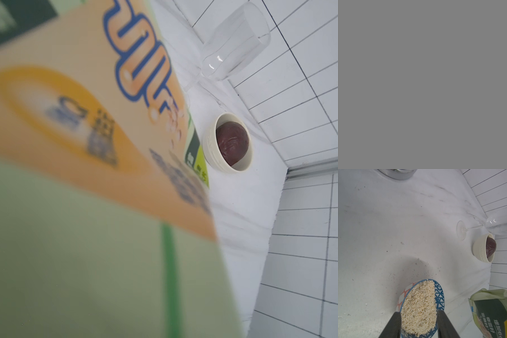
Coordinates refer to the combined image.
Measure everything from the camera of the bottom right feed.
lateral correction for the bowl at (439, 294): right
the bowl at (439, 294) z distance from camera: 231 millimetres
